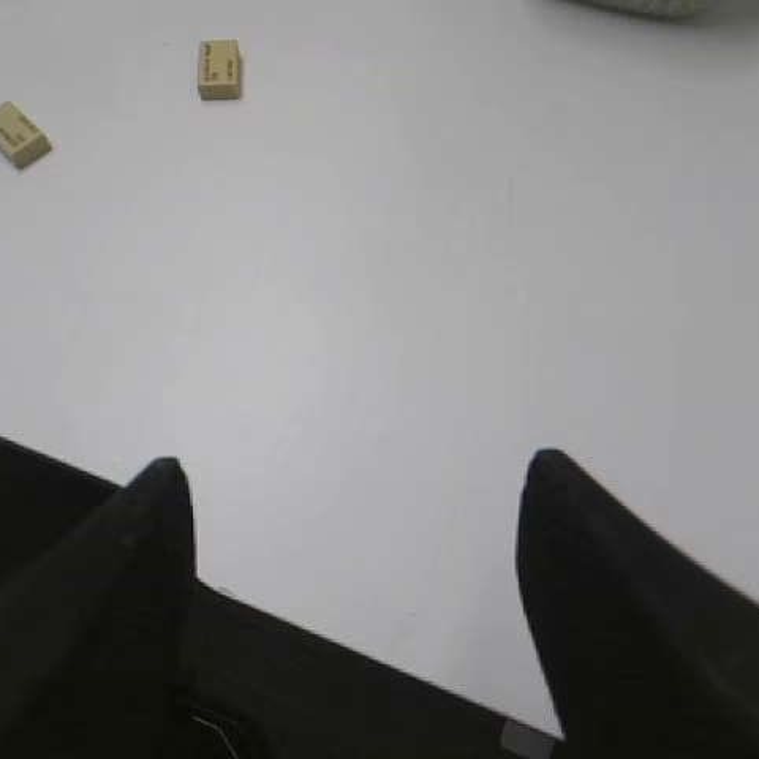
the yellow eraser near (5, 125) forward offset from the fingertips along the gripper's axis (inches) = 12.5
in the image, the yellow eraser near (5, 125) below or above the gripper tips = above
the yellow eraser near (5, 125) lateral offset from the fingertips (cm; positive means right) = -17.6
